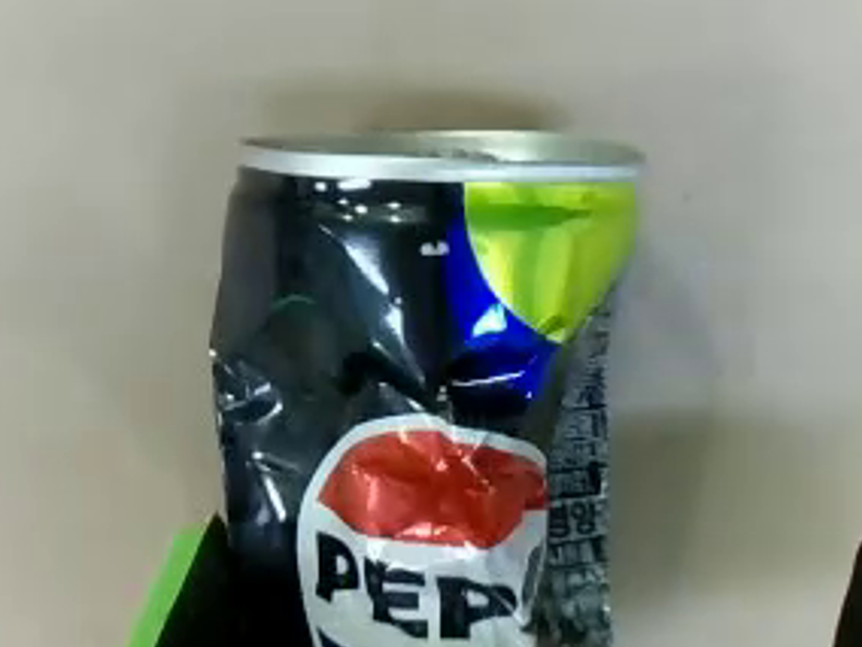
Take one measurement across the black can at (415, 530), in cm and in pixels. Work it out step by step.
True size ≈ 4.9 cm
Opposite edges: (228, 524), (604, 538)
Size in pixels = √((604 - 228)² + (538 - 524)²) = 376 px
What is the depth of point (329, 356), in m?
0.12
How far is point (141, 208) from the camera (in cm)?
16.4
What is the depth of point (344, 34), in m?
0.16
